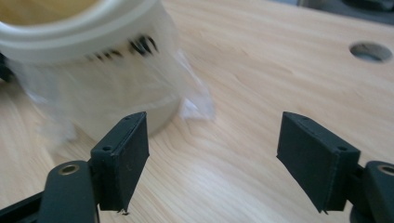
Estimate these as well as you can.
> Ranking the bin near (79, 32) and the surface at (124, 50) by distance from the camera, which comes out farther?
The surface at (124, 50).
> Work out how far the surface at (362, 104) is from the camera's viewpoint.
22.9 centimetres.
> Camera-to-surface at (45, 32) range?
12.4 centimetres.
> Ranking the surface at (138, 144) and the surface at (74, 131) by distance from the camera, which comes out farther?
The surface at (74, 131).
